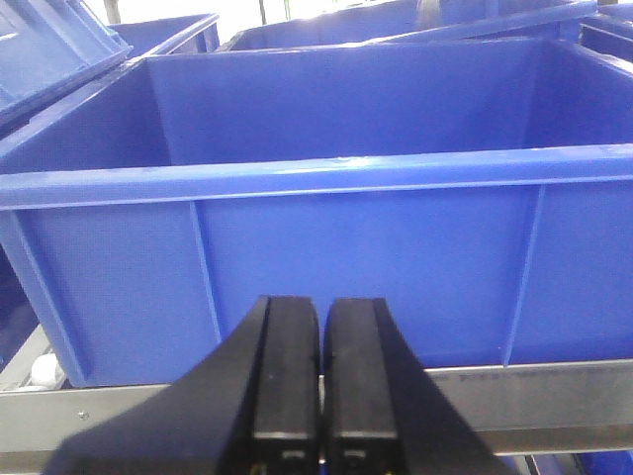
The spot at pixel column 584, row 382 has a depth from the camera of 13 in.
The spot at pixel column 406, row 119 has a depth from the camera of 23 in.
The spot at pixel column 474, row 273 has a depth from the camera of 12 in.
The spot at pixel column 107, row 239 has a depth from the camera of 11 in.
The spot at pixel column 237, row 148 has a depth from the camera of 24 in.
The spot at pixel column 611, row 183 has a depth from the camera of 11 in.
